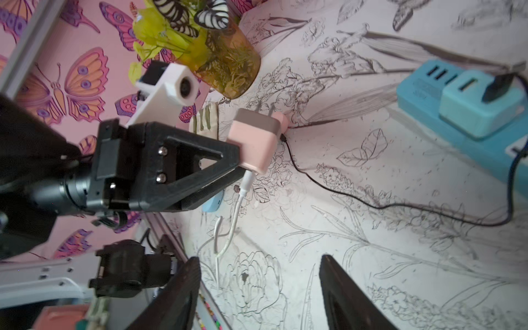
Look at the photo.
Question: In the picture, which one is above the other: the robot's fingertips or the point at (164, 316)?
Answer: The robot's fingertips

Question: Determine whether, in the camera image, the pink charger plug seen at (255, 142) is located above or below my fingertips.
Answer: Above

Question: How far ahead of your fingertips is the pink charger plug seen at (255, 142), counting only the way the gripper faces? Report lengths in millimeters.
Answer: 80

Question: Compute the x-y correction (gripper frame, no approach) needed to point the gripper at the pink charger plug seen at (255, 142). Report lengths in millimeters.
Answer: left: 5 / up: 33

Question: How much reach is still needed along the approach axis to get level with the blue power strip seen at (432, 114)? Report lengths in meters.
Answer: 0.132

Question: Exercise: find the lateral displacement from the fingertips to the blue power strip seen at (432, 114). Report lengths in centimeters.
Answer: right: 17.9

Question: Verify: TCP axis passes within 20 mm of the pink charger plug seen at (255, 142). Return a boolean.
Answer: False

